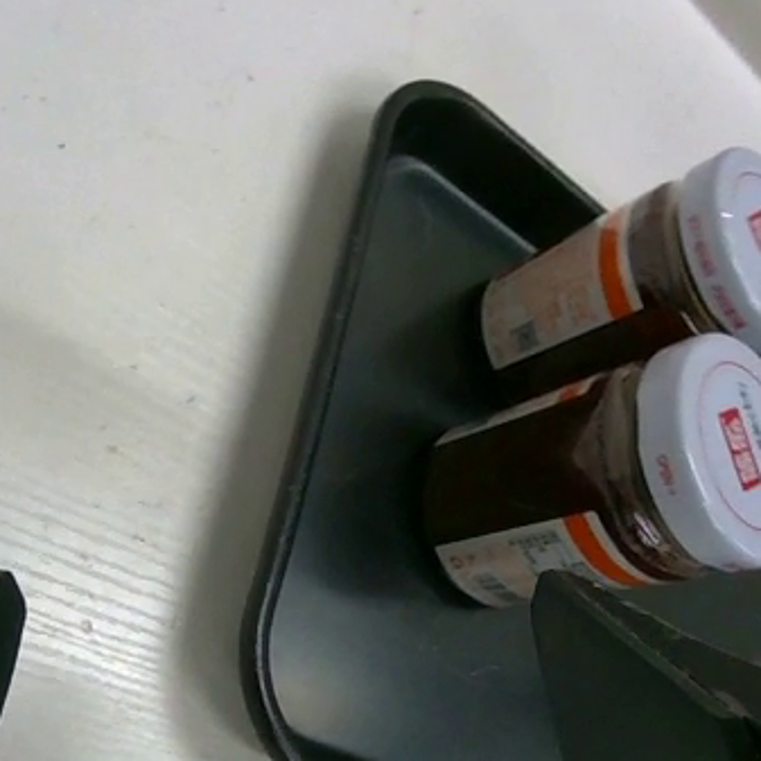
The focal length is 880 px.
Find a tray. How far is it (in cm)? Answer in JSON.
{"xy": [396, 694], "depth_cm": 26.3}
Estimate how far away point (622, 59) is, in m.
0.42
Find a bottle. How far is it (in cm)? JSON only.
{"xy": [658, 470], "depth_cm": 20.9}
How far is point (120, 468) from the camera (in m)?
0.23
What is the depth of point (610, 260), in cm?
26.6
